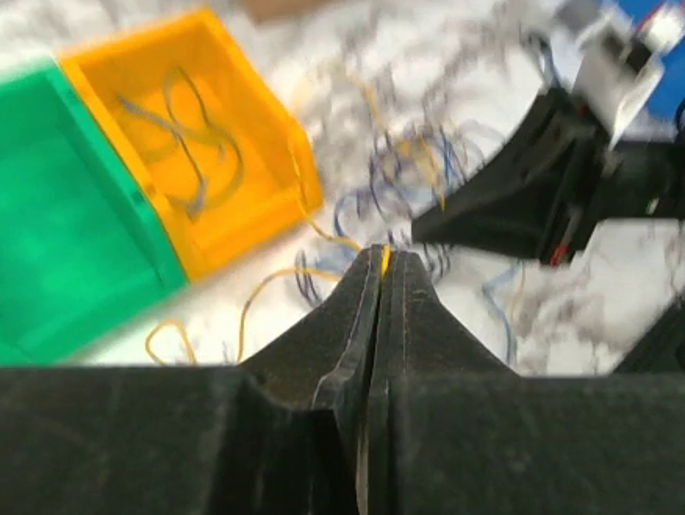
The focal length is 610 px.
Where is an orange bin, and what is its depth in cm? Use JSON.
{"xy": [213, 149], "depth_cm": 51.6}
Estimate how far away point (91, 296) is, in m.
0.439
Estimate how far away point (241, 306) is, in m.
0.471
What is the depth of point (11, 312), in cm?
41.6
